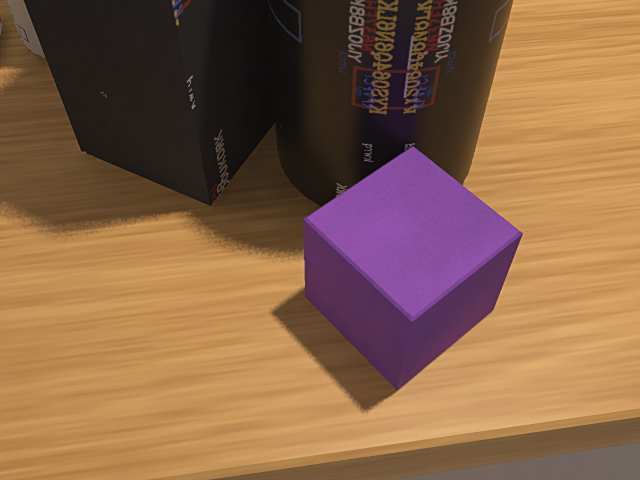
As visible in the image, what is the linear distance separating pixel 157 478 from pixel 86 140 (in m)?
0.133

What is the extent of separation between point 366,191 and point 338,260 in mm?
24

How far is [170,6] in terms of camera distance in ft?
0.658

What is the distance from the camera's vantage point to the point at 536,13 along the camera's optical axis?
34.1 centimetres

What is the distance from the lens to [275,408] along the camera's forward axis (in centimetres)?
22.6

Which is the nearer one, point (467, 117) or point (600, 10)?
point (467, 117)

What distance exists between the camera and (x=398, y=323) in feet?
0.657

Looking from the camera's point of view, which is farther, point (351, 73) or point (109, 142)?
point (109, 142)

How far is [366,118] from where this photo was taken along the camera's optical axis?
8.71 inches

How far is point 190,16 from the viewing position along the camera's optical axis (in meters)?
0.210

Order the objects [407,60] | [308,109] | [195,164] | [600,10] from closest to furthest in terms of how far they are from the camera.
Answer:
[407,60] → [308,109] → [195,164] → [600,10]

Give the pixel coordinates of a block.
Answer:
(406, 263)

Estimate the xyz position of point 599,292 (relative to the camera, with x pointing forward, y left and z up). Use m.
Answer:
(0.251, -0.096, -0.018)

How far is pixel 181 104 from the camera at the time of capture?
0.762 ft

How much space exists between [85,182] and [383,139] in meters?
0.122

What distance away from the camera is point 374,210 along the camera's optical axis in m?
0.214

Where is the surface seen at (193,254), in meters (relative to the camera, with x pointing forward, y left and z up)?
(0.260, 0.045, -0.005)

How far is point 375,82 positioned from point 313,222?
44mm
